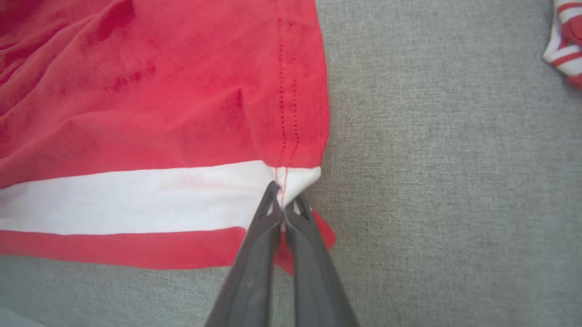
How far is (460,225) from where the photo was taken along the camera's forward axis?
3.91 inches

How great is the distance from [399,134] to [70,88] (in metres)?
0.218

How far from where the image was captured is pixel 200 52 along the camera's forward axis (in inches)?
5.39

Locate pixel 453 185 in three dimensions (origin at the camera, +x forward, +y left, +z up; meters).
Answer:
(0.103, -0.075, -0.003)

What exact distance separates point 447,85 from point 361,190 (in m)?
0.071

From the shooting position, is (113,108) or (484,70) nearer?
(484,70)

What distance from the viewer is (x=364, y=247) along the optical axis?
105mm

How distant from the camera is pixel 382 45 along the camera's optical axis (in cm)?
12.6

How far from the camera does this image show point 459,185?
10.3 centimetres

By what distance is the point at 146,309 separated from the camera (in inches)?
5.00

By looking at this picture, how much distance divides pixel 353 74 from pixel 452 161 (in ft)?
0.225

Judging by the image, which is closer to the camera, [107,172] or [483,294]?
[483,294]

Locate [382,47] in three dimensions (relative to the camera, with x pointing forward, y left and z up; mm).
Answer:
(125, -51, 76)

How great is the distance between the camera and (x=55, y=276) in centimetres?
14.2

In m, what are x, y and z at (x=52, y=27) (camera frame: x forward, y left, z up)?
(0.169, 0.200, 0.127)

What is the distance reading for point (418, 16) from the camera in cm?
12.7

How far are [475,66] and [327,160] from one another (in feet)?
0.304

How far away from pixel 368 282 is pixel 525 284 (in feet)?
0.216

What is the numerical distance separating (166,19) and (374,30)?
0.132 m

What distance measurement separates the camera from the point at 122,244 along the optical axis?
0.134 m

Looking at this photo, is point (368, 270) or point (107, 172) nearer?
point (368, 270)
